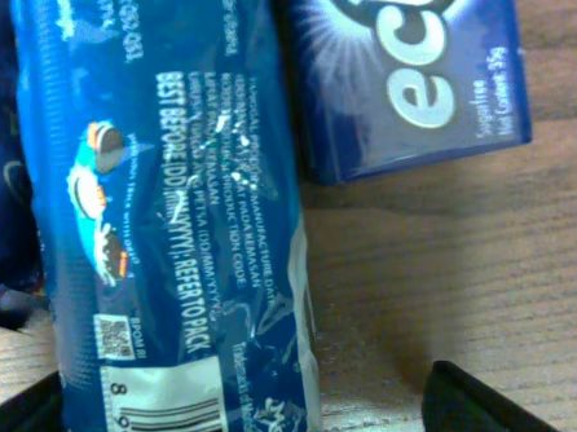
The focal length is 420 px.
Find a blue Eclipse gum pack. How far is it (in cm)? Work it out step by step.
Location: (410, 73)
Endpoints: (300, 94), (521, 57)
Size in pixels = √((521 - 300)² + (94 - 57)²) = 224 px
True size ≈ 3.7 cm
Distance = focal length · true size / size in pixels = 420 · 3.7 / 224 = 6.9 cm
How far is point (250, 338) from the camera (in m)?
0.07
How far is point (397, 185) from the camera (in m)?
0.10
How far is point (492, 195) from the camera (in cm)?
9.6
